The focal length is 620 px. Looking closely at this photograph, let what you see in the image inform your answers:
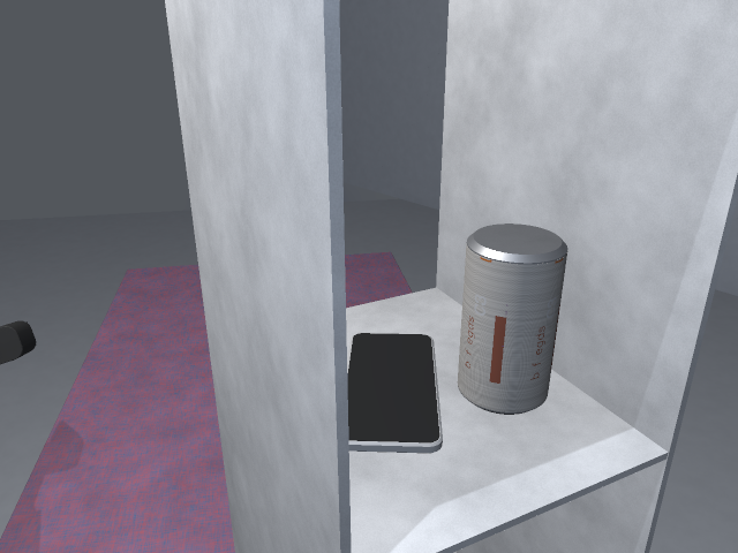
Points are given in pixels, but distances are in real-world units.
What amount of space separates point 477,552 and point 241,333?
1.341 ft

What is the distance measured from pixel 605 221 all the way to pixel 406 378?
0.180m

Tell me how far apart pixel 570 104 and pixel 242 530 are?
0.452m

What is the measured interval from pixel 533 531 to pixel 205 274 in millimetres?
365

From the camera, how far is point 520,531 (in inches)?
22.63

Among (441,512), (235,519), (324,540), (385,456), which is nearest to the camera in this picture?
(324,540)

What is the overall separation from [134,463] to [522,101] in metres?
0.694

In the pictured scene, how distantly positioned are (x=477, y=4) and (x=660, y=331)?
284 mm

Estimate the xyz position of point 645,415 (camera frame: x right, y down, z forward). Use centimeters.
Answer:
(18.4, 9.2, 41.3)

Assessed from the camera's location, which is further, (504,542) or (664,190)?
(504,542)

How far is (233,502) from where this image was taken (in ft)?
1.914

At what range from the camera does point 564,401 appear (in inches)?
17.79

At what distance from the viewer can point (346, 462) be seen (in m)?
0.275

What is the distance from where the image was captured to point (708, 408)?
2.303 m

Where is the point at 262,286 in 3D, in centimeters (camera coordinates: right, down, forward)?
(-5.7, 0.5, 33.3)

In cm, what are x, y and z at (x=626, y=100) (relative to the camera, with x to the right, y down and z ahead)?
(15.7, -10.7, 37.9)

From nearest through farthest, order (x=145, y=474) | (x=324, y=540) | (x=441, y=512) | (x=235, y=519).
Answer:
(x=324, y=540), (x=441, y=512), (x=235, y=519), (x=145, y=474)

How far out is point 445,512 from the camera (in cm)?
35.5

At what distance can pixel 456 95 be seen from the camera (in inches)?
21.13

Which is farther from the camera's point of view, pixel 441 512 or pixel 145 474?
pixel 145 474

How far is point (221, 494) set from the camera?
79.1 cm

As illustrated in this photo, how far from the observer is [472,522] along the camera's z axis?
348 mm
